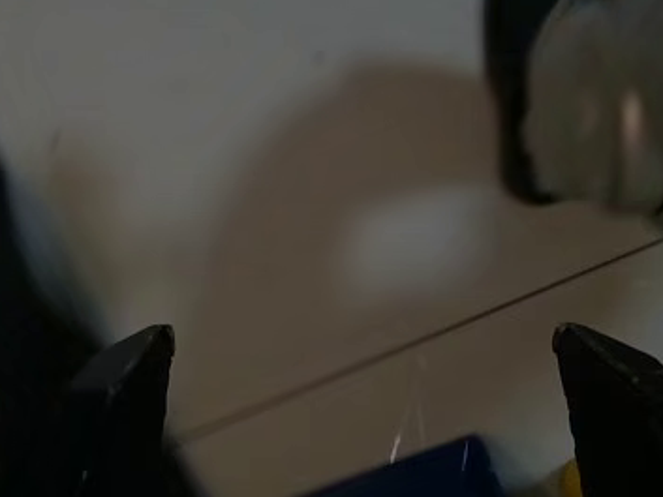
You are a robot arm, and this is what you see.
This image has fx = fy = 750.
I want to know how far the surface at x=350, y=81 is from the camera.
579 millimetres

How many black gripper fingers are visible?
There are two black gripper fingers.

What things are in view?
gripper fingers, a pale surface with a dark line, a dark blue object, a blurry whitish object, a bit of yellow

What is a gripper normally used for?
grasping and holding objects

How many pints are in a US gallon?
eight pints

